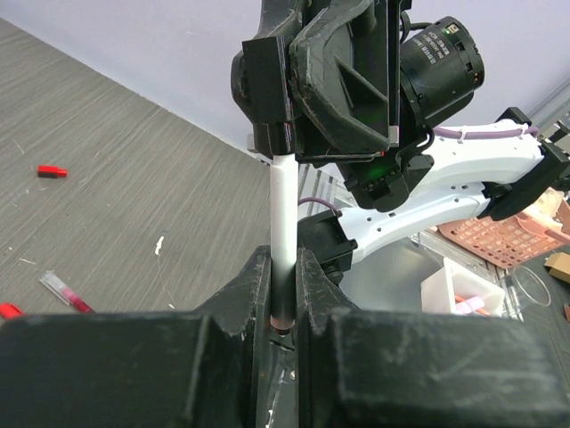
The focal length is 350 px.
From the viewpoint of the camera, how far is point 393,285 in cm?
64.9

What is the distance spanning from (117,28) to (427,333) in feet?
2.550

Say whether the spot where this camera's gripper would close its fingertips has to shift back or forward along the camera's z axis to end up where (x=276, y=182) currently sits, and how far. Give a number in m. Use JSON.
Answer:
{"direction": "back", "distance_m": 0.035}

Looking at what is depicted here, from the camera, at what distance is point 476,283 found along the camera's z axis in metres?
0.640

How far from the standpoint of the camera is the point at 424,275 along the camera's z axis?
71.1 cm

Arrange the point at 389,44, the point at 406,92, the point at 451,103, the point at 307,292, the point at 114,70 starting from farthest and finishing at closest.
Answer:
the point at 114,70 > the point at 451,103 > the point at 406,92 > the point at 389,44 > the point at 307,292

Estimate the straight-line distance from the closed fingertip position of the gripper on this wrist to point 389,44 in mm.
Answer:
122

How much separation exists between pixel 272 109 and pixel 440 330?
0.270 ft

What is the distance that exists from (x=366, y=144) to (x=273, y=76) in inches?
2.56

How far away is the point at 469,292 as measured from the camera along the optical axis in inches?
25.73

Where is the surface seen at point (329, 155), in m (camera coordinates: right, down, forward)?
(0.022, -0.029, 0.173)

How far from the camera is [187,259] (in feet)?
1.626

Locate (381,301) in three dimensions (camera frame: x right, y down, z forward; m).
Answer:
(0.169, 0.151, 0.612)

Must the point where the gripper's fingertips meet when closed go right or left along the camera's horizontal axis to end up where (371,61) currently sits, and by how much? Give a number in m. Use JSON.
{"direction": "right", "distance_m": 0.042}

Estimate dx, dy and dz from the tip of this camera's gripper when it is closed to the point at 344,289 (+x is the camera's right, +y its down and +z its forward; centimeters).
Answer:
(10.2, 10.8, 44.2)

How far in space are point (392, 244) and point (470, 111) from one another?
0.956 ft

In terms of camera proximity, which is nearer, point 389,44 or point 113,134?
point 389,44

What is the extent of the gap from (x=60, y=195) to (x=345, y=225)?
0.382m

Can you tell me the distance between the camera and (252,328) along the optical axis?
0.256ft

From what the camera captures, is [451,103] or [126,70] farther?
[126,70]

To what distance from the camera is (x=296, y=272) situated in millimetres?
122

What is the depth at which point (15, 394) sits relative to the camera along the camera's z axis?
0.100 ft

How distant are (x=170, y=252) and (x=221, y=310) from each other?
1.423 feet

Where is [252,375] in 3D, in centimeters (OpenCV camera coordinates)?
(-0.8, 3.7, 8.0)

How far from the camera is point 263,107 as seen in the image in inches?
4.03

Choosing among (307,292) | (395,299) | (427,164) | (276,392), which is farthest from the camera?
(395,299)
